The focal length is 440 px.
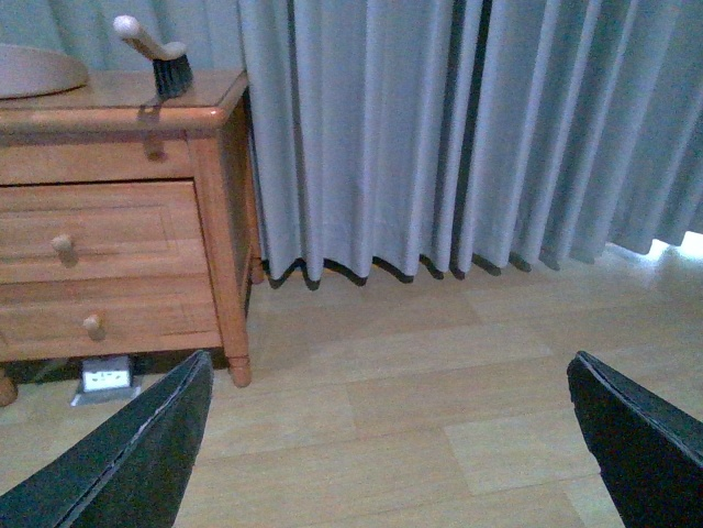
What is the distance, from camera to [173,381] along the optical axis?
0.286ft

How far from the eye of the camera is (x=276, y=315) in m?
1.068

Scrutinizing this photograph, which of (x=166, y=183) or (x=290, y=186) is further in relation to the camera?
(x=290, y=186)

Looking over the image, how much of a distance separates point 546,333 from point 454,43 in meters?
0.666

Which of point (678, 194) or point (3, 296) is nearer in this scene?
point (3, 296)

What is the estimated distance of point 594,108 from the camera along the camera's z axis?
0.944m

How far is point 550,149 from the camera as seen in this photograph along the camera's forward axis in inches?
38.46

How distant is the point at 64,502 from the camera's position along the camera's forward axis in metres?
0.060

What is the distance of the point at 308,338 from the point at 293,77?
0.556 m

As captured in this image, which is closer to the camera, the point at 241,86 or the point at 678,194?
the point at 241,86

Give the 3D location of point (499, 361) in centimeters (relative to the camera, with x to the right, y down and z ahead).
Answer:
(32.0, 20.0, 94.6)

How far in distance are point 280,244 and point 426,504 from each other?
618 mm

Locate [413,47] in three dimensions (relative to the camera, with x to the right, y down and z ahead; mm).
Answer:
(123, -439, 864)

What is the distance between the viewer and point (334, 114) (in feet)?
2.966

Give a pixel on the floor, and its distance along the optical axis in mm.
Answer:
[472, 441], 760 mm

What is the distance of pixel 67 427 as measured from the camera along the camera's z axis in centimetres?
75.9

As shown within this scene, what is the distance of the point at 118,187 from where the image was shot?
0.610 m

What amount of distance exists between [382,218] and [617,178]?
0.567 m
